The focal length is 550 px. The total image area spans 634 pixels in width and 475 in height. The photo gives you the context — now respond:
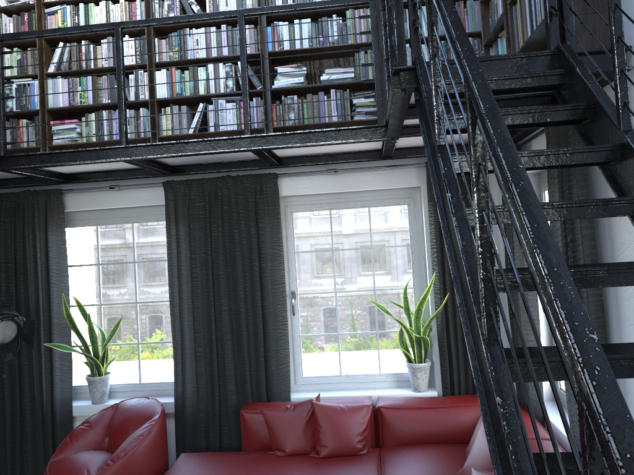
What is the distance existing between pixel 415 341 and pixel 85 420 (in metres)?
2.58

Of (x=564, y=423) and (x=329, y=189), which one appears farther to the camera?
(x=329, y=189)

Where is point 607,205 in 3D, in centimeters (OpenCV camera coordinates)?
(81, -3, 154)

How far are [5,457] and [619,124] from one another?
498 cm

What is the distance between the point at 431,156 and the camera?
200cm

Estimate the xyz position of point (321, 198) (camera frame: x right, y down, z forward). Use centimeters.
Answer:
(3, -14, 452)

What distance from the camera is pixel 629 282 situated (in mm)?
1351

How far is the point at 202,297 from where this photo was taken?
4.37 metres

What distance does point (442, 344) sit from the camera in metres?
4.16

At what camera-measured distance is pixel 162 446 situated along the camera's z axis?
151 inches

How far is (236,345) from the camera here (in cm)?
433

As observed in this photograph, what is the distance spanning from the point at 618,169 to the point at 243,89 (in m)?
2.38

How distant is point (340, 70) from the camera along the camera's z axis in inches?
164

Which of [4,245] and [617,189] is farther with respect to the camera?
[4,245]

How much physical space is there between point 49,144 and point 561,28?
12.4 feet

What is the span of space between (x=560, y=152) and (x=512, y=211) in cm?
89

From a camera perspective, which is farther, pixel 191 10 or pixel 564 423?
pixel 191 10

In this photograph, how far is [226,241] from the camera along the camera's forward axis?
4370mm

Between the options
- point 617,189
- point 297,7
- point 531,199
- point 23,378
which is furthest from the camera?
point 23,378

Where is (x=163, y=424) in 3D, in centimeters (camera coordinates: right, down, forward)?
(-109, 148, 389)

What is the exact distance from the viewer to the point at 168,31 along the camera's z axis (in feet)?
14.4

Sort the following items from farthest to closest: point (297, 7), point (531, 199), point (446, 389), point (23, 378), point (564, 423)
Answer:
point (23, 378), point (446, 389), point (297, 7), point (531, 199), point (564, 423)

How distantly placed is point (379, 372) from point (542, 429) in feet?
4.58
